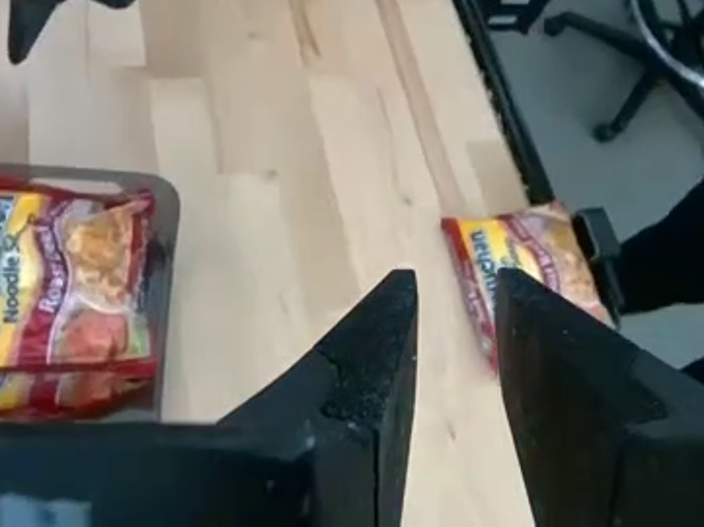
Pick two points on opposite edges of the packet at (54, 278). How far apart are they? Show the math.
Physical size ≈ 11.8 cm
Edge pixels: (54, 188), (54, 371)
Apparent size = 371 - 188 = 183 px
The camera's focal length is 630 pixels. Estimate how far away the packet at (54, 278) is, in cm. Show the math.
Depth = focal length * physical size / apparent size = 630 * 11.8 / 183 = 40.6 cm
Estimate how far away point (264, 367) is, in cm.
46.9
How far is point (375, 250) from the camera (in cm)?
54.3
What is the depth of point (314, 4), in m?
0.653
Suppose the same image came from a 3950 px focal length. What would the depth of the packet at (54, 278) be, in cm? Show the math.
Depth = focal length * physical size / apparent size = 3950 * 11.8 / 183 = 254.7 cm
